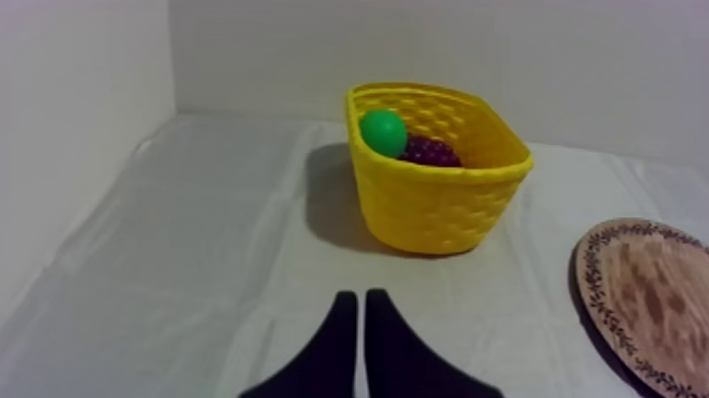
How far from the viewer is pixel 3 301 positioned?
305mm

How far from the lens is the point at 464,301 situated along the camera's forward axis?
0.37m

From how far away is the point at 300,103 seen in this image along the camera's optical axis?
2.274ft

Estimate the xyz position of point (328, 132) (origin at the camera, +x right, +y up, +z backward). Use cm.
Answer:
(-4.1, 10.4, -65.6)

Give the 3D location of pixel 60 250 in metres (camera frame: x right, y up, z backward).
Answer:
(-0.346, -0.059, -0.405)

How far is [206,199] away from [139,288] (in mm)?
161

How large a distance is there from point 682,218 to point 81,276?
80.8cm

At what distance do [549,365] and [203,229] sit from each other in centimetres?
37.8

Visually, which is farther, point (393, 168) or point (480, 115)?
point (480, 115)

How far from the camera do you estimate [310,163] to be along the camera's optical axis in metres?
0.58

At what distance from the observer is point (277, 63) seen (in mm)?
662

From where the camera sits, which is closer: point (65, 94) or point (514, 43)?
point (65, 94)

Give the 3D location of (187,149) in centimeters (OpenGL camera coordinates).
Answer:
(-25.4, 7.5, -60.6)

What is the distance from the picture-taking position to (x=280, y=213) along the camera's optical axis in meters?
0.48

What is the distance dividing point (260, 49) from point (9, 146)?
430 millimetres

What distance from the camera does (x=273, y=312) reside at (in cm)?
35.6

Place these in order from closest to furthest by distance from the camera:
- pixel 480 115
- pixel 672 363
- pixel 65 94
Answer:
pixel 672 363, pixel 65 94, pixel 480 115

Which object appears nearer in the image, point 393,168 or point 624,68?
point 393,168

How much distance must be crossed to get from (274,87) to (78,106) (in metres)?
0.33

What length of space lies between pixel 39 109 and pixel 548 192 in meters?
0.65

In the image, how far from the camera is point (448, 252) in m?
0.42

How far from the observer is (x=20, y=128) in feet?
1.10

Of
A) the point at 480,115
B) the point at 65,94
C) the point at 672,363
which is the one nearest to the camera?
the point at 672,363
